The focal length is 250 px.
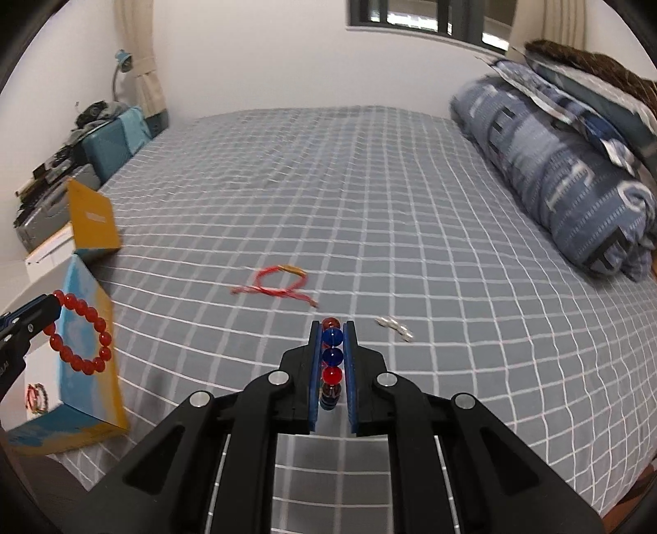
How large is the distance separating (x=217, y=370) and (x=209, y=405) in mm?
226

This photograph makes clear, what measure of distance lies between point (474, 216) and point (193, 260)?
1.817 ft

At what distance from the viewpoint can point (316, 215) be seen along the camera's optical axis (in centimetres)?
46.8

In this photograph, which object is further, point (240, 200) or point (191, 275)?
point (240, 200)

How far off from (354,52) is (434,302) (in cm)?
100.7

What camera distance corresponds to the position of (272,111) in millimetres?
913

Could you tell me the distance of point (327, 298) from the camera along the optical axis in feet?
1.058

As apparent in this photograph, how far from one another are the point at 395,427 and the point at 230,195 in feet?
1.918

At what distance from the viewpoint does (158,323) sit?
0.925ft

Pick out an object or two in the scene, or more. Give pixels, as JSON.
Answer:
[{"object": "multicoloured bead bracelet", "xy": [331, 356]}]

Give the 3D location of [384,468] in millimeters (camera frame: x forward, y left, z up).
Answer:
(180, -46, -190)

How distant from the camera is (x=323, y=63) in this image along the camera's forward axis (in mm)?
788

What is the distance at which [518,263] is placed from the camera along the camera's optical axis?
0.366 metres

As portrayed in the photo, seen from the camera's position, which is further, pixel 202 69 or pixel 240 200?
pixel 202 69

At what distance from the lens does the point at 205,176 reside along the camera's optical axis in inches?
24.36

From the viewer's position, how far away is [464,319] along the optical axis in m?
0.294

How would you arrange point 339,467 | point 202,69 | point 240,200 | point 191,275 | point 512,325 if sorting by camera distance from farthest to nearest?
1. point 202,69
2. point 240,200
3. point 191,275
4. point 512,325
5. point 339,467

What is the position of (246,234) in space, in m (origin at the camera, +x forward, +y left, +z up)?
(0.425, 0.157, 0.058)
